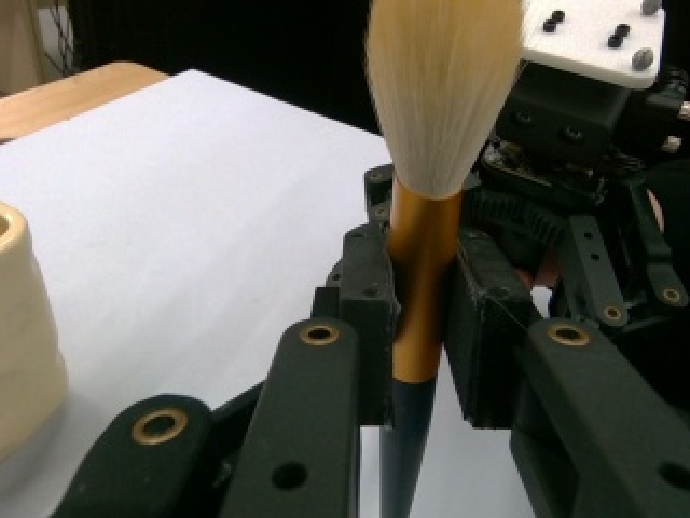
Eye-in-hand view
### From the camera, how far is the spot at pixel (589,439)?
5.4 centimetres

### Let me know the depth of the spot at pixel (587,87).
16.6 centimetres

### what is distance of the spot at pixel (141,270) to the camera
32.6 centimetres

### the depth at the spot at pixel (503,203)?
18.8 centimetres

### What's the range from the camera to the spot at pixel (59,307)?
29.0 centimetres

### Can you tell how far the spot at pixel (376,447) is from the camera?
25.8 centimetres

